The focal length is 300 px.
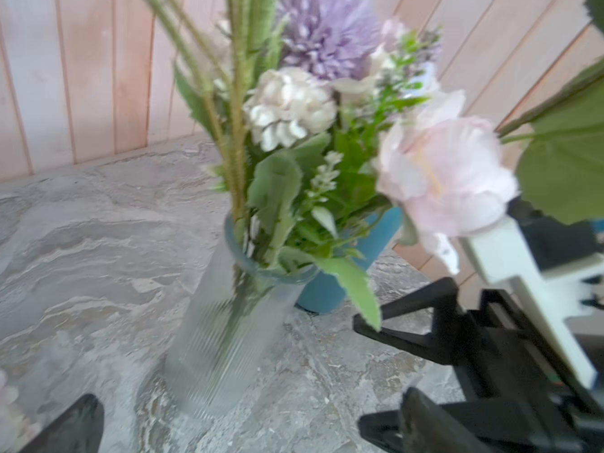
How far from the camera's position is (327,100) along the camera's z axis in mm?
136

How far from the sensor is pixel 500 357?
192 mm

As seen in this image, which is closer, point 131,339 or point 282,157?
point 282,157

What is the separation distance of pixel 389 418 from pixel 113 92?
1.719 feet

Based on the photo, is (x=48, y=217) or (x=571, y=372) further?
(x=48, y=217)

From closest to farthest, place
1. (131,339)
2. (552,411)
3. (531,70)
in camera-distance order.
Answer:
(552,411)
(131,339)
(531,70)

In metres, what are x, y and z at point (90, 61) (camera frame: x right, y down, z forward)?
(-0.300, -0.219, 0.386)

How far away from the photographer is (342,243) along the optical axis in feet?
0.51

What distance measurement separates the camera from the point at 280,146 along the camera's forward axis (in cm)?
13.9

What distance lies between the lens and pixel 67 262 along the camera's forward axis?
311 mm

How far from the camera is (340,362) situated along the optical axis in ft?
1.29

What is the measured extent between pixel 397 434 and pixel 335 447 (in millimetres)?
184

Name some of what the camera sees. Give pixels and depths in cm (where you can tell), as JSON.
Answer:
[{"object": "clear ribbed glass vase", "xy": [227, 329]}, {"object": "lilac bloom", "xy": [328, 29], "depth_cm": 14.9}]

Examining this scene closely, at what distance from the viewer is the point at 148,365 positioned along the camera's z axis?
0.28 meters

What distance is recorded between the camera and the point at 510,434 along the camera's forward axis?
15.4cm

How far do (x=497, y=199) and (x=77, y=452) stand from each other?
0.471 feet

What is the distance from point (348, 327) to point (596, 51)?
485 millimetres

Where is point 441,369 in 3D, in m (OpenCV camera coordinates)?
(0.192, 0.191, 0.469)
